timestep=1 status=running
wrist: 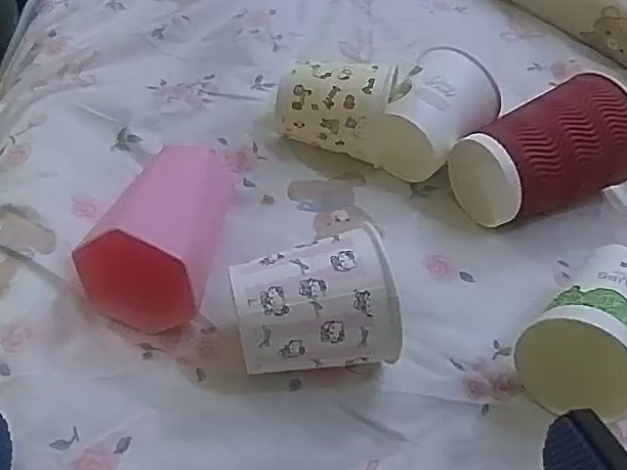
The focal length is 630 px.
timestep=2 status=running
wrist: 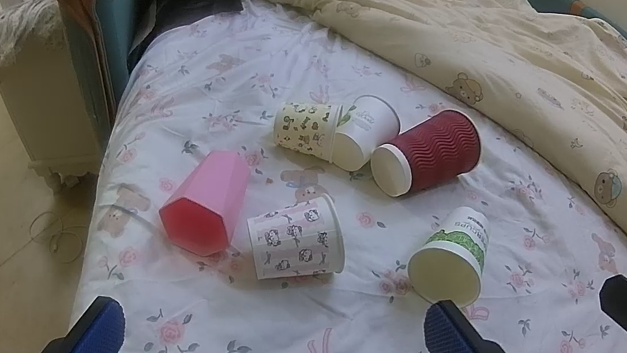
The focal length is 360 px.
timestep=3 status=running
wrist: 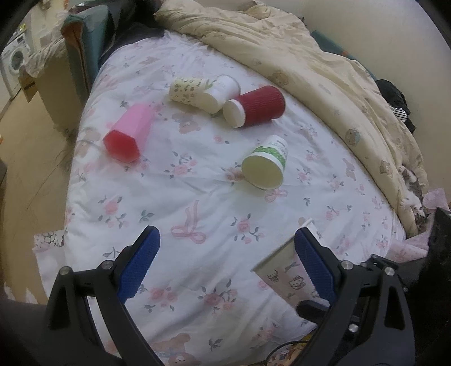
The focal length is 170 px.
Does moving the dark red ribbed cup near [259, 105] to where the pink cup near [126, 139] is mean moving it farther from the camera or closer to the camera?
Closer.

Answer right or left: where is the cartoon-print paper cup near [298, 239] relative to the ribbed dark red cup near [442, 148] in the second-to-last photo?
Left.

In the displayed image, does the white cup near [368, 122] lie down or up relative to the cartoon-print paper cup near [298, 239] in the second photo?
Up.

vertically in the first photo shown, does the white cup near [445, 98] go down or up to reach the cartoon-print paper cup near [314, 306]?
Down.

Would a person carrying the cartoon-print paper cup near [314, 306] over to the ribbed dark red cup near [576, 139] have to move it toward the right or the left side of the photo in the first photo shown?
Right.

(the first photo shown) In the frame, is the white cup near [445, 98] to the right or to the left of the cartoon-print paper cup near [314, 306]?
Right.

